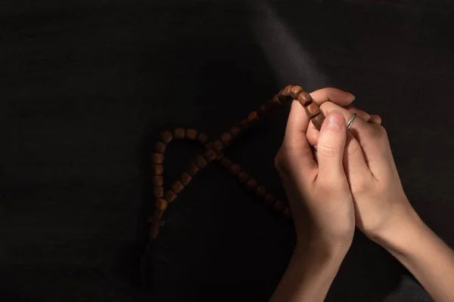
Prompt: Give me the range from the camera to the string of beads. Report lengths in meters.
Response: 0.549

